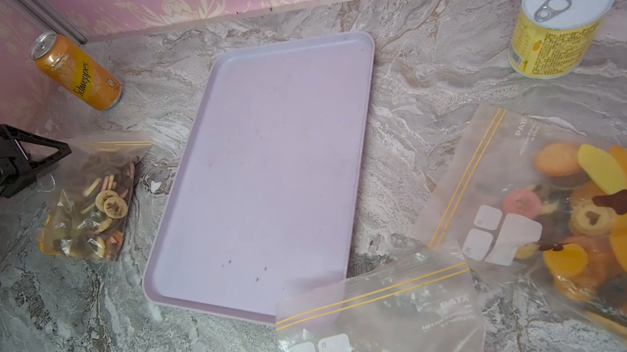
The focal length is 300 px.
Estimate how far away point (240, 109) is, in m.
0.449
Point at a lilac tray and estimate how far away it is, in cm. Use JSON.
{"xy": [254, 234], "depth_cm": 37.0}
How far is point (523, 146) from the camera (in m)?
0.299
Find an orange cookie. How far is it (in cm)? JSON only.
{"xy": [556, 161], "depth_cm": 28.0}
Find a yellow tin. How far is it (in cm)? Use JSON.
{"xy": [568, 1], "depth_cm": 28.4}
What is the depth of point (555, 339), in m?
0.251
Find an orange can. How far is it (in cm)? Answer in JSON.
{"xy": [64, 62], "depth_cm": 46.6}
